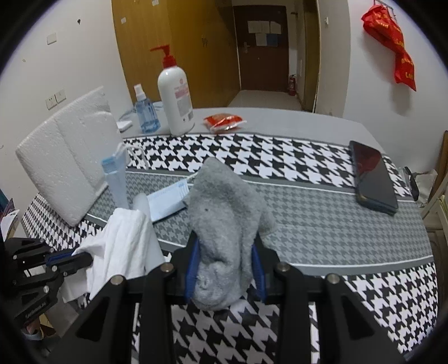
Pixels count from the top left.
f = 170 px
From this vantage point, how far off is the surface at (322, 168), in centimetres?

23.0 cm

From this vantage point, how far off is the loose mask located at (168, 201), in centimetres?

20.3 cm

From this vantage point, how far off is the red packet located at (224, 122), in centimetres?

31.5 cm

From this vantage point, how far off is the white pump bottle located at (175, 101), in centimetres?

29.0 cm

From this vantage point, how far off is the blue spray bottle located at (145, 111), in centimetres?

35.3 cm

